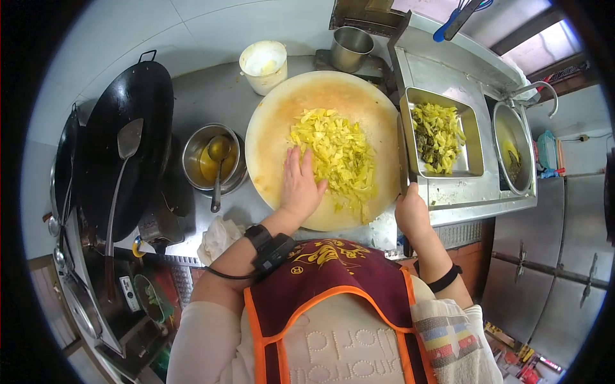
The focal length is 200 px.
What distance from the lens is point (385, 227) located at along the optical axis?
524 mm

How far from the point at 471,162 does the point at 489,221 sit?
137.5cm

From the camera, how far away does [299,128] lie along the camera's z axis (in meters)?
0.412

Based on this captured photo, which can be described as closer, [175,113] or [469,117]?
[469,117]

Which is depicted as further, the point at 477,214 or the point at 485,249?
the point at 485,249

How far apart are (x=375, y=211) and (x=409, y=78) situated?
1.167 ft

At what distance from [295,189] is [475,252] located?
178.6cm

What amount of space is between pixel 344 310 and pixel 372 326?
3.7 centimetres

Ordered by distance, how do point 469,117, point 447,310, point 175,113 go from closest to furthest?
point 447,310
point 469,117
point 175,113

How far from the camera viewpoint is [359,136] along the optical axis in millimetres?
406

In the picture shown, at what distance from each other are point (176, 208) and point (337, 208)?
0.460 m

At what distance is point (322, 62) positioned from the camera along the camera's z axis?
1.490 ft

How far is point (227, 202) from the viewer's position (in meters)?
0.481

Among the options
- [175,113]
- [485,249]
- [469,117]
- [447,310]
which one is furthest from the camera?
[485,249]

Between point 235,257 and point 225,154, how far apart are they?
0.295m

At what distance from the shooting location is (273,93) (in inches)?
16.13

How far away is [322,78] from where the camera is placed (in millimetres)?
423

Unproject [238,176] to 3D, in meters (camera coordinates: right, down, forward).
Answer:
(-0.215, -0.056, 0.473)

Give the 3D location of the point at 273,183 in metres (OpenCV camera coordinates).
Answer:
(-0.105, -0.033, 0.417)

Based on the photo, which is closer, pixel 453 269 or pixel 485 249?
pixel 453 269

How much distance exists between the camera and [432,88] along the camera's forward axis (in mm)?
427

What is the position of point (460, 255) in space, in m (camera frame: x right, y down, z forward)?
(1.190, 0.490, 1.324)

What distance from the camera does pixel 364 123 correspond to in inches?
17.26
